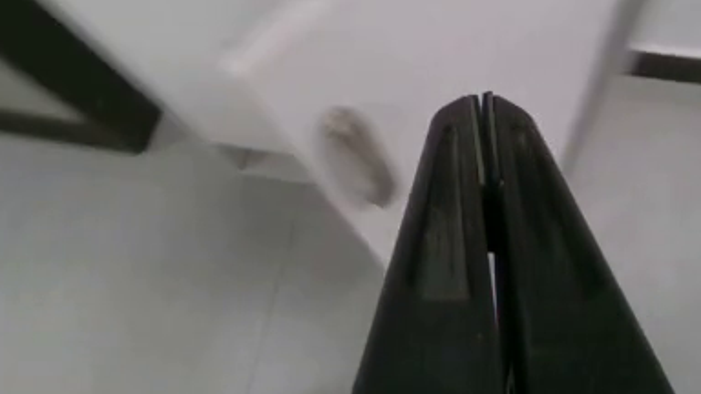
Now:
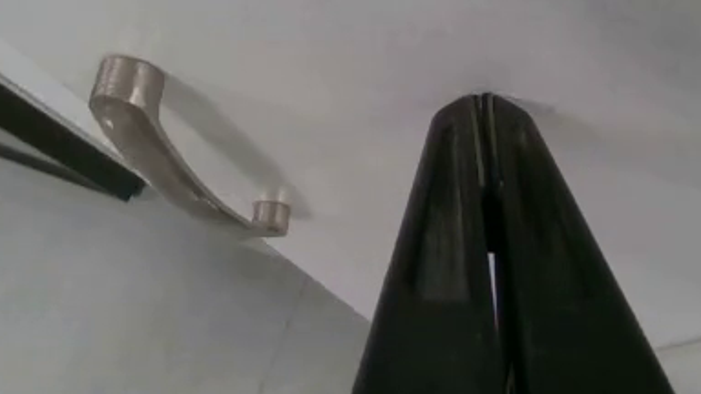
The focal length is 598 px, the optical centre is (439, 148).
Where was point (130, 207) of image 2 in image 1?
[147, 155]
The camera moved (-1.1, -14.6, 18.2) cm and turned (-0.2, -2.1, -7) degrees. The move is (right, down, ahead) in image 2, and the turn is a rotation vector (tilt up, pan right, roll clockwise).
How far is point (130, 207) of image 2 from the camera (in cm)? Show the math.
Same point in image 1: (147, 155)
Lens distortion: small
Corrected for the turn = (147, 155) rotated by (0.2, 2.1, 7) degrees = (175, 119)
Parallax in y = 119 - 207 = -88 px
Pixels from centre = 119 - 148 = -29 px
Depth = (focal length * move down - pixels from centre * move ahead) / parallax = (598 * (-14.6) - (-29) * 18.2) / (-88) = (-8730.8 - (-527.8)) / (-88) = -8203 / (-88) = 93.2 cm
